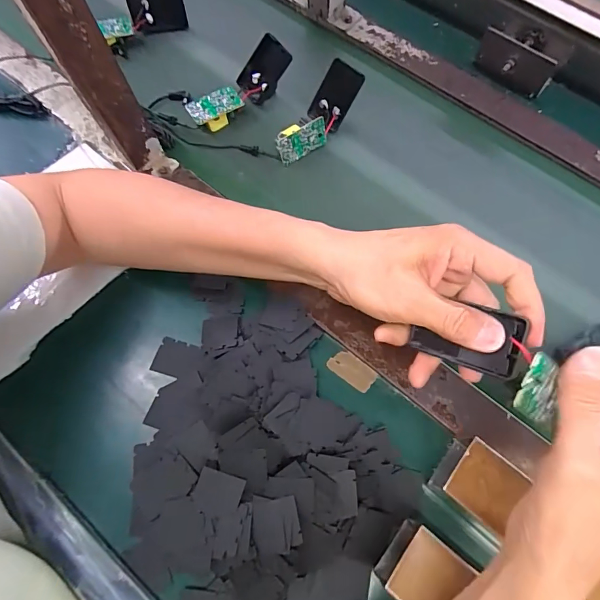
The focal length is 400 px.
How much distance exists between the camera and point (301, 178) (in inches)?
19.16

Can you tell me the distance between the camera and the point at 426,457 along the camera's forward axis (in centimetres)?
35.6

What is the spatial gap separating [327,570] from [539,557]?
0.173 metres

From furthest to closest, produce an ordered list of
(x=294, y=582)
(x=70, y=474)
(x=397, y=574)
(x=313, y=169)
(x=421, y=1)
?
(x=421, y=1)
(x=313, y=169)
(x=70, y=474)
(x=294, y=582)
(x=397, y=574)

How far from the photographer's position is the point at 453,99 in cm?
50.9

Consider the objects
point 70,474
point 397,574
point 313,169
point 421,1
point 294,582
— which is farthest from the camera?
point 421,1

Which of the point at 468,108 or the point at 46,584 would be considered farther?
the point at 468,108

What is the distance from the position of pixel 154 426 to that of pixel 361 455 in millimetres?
187

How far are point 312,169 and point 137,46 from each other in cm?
31.3

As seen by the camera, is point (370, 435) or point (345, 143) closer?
point (370, 435)

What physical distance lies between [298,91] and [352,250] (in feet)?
1.162

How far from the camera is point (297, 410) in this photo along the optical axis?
35.0 cm

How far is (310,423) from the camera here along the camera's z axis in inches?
13.67

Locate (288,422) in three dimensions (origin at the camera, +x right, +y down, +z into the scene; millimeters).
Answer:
(-9, 105, 346)

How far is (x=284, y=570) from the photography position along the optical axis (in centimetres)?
30.9

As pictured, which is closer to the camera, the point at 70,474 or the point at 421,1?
the point at 70,474

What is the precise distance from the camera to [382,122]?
1.665 ft

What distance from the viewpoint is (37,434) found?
37.2 cm

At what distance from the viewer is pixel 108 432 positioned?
37.4 cm

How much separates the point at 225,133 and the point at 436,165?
0.268m

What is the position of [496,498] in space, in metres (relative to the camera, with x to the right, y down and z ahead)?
(0.151, 0.152, 0.297)

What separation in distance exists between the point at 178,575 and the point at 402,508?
0.189m

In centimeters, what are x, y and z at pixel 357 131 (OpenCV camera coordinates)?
(7.5, -21.8, 50.5)
